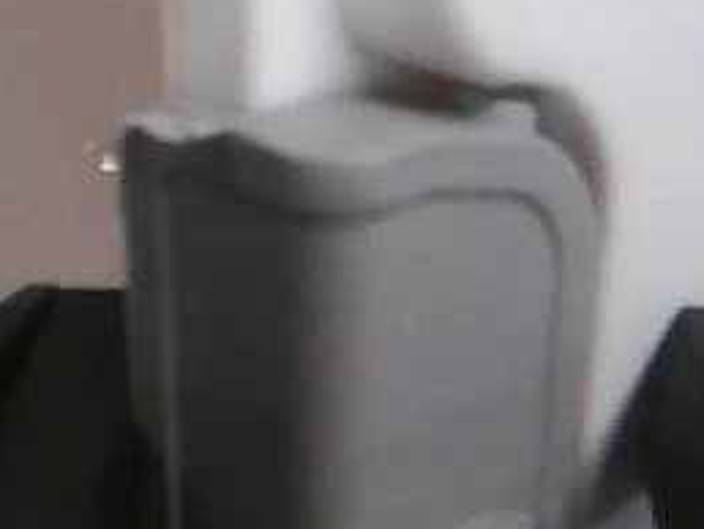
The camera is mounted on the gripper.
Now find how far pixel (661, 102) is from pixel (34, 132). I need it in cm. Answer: 6.0 cm
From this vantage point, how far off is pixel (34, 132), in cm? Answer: 12.9 cm
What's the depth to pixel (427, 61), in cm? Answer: 8.9 cm
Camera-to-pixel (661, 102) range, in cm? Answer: 10.3 cm
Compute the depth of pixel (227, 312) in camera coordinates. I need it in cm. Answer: 8.7 cm
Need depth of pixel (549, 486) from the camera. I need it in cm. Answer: 10.4 cm
